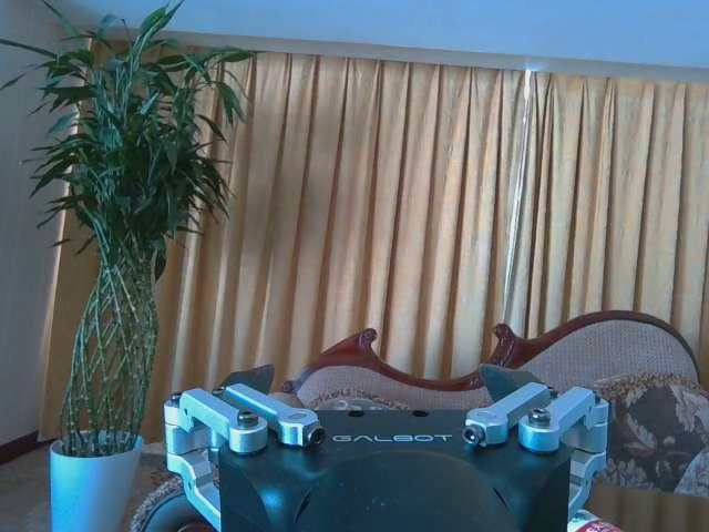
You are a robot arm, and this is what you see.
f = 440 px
Looking at this photo, what's the depth of the spot at x=686, y=193 (m)? Reply in plain English. -> Relative to the camera, the spot at x=686, y=193 sits at a depth of 2.36 m.
Does the camera see the spot at x=62, y=80 from a shorter distance than the spot at x=439, y=392? Reply YES or NO. -> NO
the camera and the spot at x=234, y=77 more than 6 m apart? Reply YES or NO. -> NO
In this picture, how far from the camera is the spot at x=623, y=221 (m)? Reply in plain English. -> From the lens, the spot at x=623, y=221 is about 2.38 m away.
please estimate depth for the spot at x=41, y=55
(in m) Reply in plain English. -> The camera is separated from the spot at x=41, y=55 by 2.16 m.
Distance between the spot at x=623, y=221 and the spot at x=686, y=193 please
(in m) Reply in plain English. -> The spot at x=686, y=193 lies at a distance from the spot at x=623, y=221 of about 0.37 m.
Give the 3D distance separating the spot at x=62, y=80 and the spot at x=41, y=55. (in m) Reply in plain English. -> Going straight from the spot at x=62, y=80 to the spot at x=41, y=55 covers 0.18 m.
